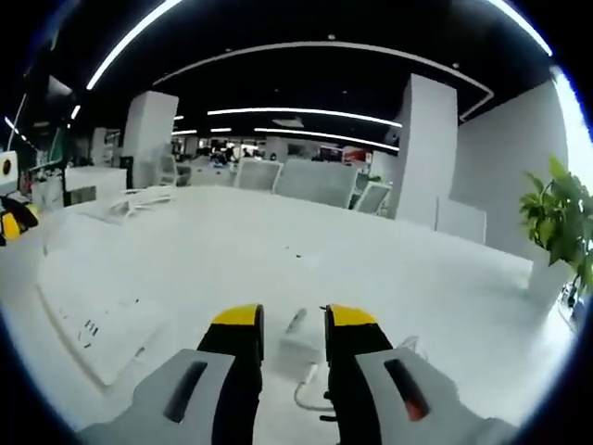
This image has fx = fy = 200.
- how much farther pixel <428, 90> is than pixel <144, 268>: 157.9 centimetres
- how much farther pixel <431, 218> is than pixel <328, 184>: 111.0 centimetres
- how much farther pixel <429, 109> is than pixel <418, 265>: 150.0 centimetres
